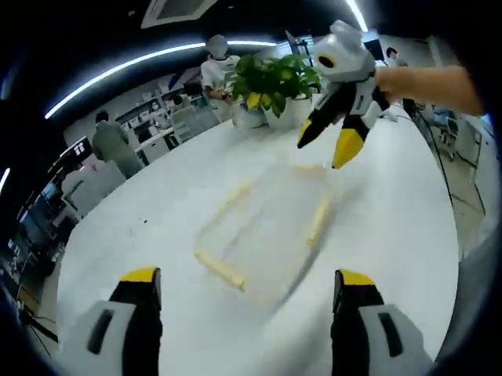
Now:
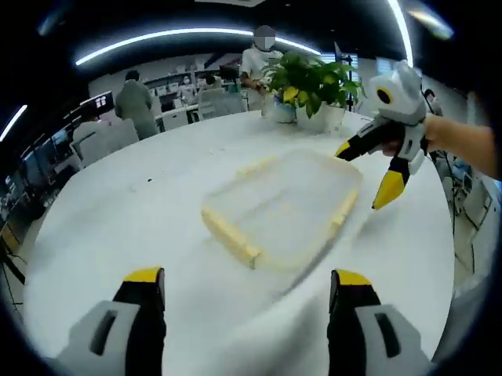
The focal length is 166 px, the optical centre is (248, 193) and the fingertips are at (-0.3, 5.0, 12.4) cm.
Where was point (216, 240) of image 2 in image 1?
[211, 273]
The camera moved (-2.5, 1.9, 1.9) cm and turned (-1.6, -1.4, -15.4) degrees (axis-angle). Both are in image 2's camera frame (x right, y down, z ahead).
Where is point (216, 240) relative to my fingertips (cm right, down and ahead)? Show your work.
Same point in image 1: (211, 273)
Lens distortion: too large to triangulate
Estimated depth ≈ 19.6 cm
Right of the camera ≈ -3.9 cm
Down from the camera ≈ 5.7 cm
From the fingertips = (right, down, depth) - fingertips = (-3.9, 5.7, 19.6) - (-0.3, 5.0, 12.4) = (-3.6, 0.7, 7.2) cm
Is that point where the fingertips would close? no
